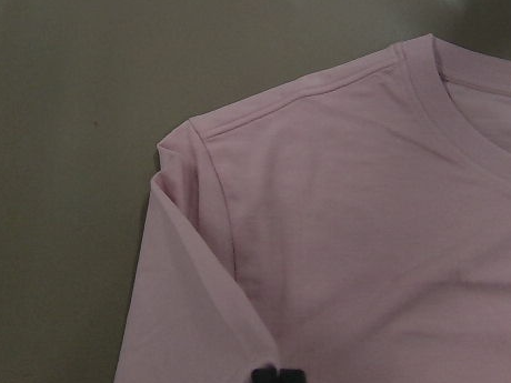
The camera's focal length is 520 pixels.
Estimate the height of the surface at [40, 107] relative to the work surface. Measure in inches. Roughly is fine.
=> 0 in.
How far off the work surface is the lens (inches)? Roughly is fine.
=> 11 in.
